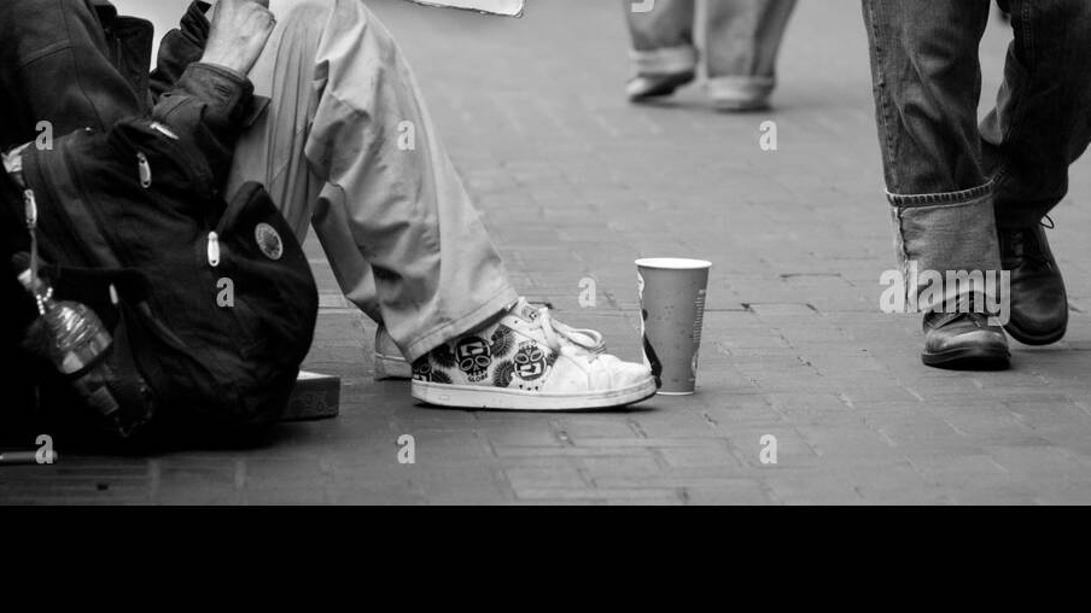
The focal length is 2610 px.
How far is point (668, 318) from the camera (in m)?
4.63
